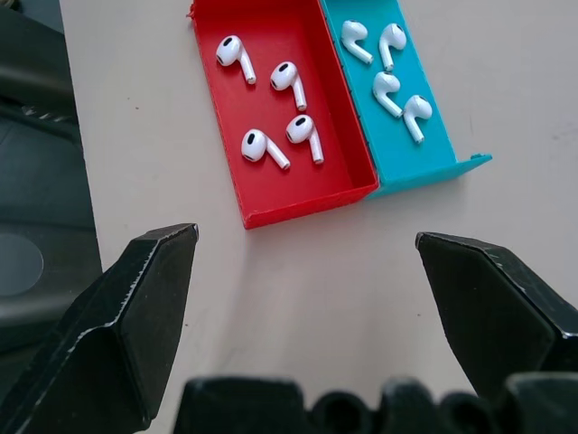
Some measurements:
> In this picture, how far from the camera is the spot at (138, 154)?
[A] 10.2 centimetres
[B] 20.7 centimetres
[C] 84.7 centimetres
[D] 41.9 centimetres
B
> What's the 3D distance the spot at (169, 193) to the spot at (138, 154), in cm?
3.0 centimetres
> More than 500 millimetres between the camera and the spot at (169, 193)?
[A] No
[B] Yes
A
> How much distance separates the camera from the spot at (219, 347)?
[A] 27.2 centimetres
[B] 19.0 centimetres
B
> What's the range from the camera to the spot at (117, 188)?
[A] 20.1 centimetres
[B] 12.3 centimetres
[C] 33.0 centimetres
A
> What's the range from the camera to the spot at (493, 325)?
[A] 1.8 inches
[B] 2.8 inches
B
